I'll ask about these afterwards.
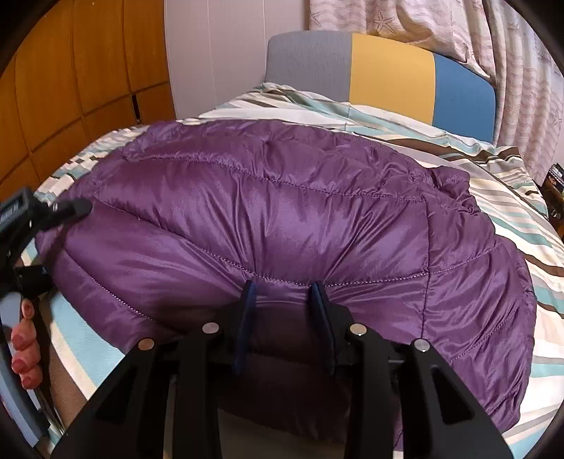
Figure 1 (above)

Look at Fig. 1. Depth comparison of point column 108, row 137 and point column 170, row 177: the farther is point column 108, row 137.
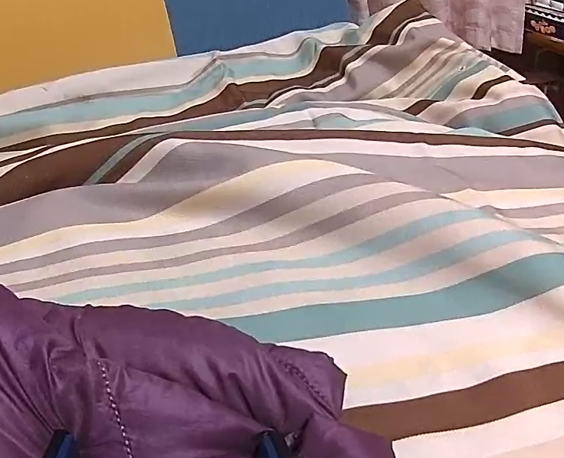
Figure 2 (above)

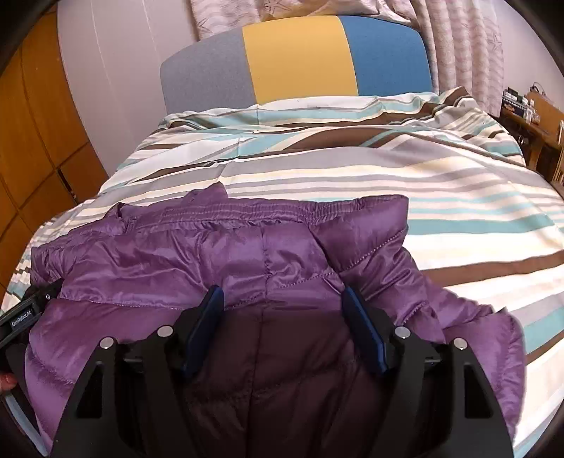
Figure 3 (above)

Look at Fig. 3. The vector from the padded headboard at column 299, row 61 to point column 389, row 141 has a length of six hundred eight millimetres.
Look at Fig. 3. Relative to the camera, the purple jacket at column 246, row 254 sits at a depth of one hundred eighteen millimetres.
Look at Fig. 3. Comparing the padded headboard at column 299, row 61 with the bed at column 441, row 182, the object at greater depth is the padded headboard.
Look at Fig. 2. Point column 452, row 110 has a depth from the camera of six hundred eight millimetres.
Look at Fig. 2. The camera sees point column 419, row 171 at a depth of two hundred sixty-nine millimetres.
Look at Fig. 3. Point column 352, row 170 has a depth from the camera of two hundred twenty-three millimetres.
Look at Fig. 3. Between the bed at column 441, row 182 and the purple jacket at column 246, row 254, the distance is two hundred sixteen millimetres.
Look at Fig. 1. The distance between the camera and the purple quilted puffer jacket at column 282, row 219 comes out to one hundred twenty-four millimetres.
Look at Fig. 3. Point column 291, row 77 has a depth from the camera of six hundred eighteen millimetres.
